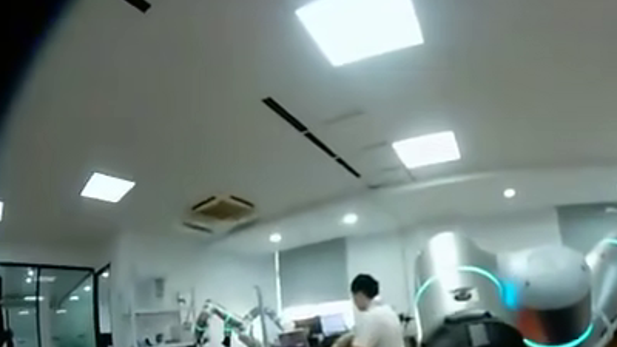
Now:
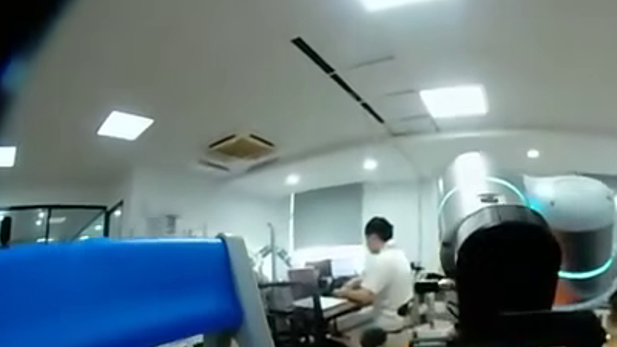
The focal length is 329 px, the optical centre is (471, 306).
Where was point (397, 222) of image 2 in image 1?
[382, 277]
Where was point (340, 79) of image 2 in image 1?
[313, 137]
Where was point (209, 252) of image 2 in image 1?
out of view
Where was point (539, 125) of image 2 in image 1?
[513, 165]
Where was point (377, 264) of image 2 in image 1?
[366, 321]
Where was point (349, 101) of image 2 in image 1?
[324, 157]
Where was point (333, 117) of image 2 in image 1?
[310, 175]
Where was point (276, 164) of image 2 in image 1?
[258, 224]
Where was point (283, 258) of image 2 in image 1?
[272, 318]
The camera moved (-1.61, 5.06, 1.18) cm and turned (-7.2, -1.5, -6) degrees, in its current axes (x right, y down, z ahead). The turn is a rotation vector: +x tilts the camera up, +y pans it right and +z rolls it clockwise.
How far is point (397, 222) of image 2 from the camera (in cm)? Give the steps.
Same point in image 1: (382, 277)
Lens distortion: small
With the camera's turn undone = (382, 277) rotated by (7.2, 1.5, 6) degrees = (395, 226)
Parallax in y = 226 − 222 = 4 px, too small to triangulate
Depth ≈ 539.4 cm
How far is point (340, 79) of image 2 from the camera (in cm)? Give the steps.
Same point in image 1: (313, 137)
Lens distortion: too large to triangulate
Depth ≈ 213.0 cm
